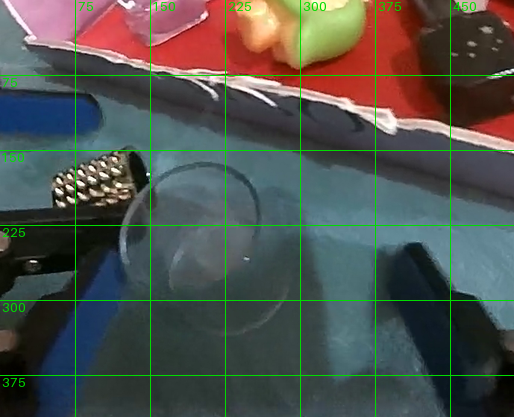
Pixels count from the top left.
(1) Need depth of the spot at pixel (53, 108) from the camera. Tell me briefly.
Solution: 6.4 inches.
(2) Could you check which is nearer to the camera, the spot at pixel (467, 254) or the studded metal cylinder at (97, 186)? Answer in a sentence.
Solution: The nearer one is the spot at pixel (467, 254).
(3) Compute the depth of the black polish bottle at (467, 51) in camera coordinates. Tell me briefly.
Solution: Looks like 5.0 inches.
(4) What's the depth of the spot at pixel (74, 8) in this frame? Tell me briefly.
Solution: Roughly 8.6 inches from the viewpoint.
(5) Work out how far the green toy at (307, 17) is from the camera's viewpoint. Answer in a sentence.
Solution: The depth is 5.6 inches.
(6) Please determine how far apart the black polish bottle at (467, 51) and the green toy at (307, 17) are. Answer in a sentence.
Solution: It comes to 2.2 inches.
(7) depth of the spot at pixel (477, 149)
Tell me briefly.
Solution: Close to 3.8 inches.
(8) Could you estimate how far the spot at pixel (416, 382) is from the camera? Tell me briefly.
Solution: 4.2 inches, roughly.
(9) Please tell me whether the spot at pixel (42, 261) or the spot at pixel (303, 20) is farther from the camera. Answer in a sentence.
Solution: It's the spot at pixel (303, 20).
